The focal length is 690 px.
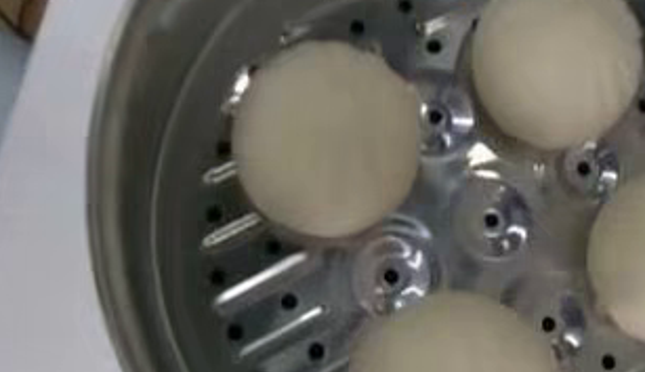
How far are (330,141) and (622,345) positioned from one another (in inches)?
6.13

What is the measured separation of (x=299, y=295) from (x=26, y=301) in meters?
0.22

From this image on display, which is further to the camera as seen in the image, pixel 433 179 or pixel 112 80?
pixel 433 179

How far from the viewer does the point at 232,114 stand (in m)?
0.30

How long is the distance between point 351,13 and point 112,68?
0.12 m

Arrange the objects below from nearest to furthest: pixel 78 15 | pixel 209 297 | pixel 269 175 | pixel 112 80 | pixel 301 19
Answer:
pixel 112 80 < pixel 269 175 < pixel 209 297 < pixel 301 19 < pixel 78 15

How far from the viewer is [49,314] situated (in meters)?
0.42

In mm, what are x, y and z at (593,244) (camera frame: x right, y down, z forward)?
(116, 25, 280)

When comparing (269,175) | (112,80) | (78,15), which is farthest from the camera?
(78,15)

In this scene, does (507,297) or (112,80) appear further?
(507,297)

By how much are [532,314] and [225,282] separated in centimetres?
12.9

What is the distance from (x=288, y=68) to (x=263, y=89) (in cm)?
1.2

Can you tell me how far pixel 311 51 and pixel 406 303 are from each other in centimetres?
10.7

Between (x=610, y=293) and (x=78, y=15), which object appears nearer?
(x=610, y=293)

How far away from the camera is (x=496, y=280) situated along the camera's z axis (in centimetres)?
28.7

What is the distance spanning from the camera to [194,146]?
0.957ft

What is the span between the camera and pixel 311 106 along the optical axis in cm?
24.9

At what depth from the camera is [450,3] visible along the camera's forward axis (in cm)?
31.9

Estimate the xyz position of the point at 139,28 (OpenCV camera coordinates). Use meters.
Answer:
(-0.057, -0.050, 0.237)

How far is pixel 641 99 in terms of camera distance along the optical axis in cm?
31.1

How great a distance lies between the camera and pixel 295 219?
26.2 centimetres

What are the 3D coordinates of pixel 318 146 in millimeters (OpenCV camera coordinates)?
(-1, -14, 248)

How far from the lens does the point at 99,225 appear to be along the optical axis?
22.4 cm
